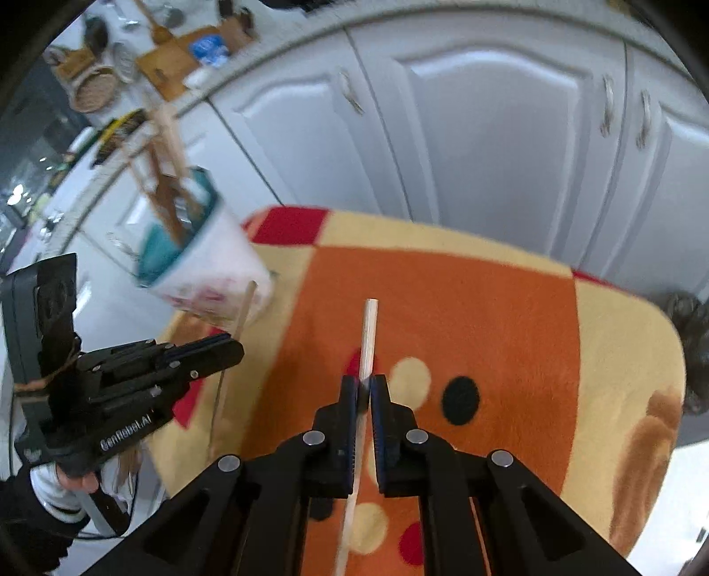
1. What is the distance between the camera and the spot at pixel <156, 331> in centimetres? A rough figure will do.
59 cm
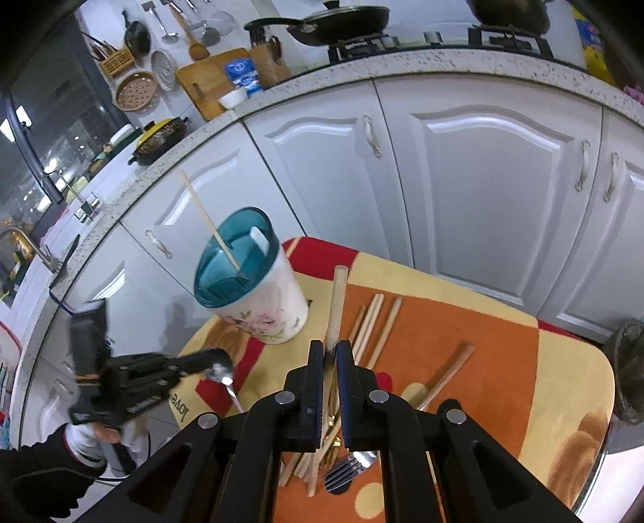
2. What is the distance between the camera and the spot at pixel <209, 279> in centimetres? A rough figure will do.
29 cm
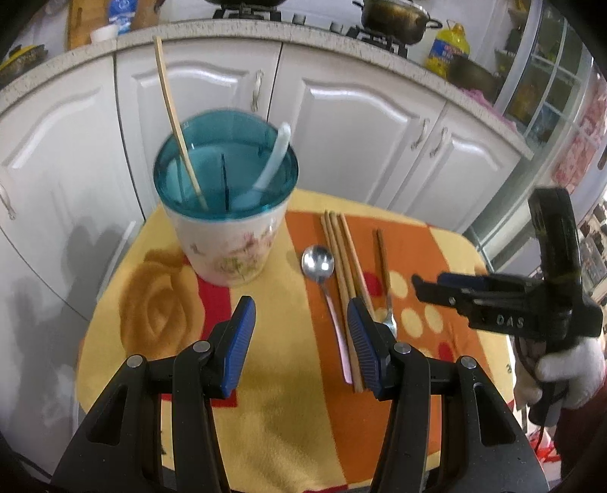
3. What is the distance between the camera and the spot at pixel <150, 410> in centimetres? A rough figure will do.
5 cm
